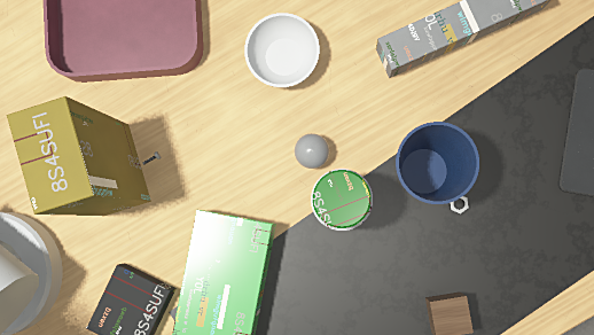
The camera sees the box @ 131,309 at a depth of 69.9 centimetres.
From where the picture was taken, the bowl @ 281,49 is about 73.6 centimetres away.
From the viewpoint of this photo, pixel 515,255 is 69.7 centimetres away.
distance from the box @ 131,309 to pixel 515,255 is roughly 43.6 centimetres
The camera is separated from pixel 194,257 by 68.0 centimetres.
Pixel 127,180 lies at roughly 67.6 centimetres from the camera.
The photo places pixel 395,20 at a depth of 73.3 centimetres.
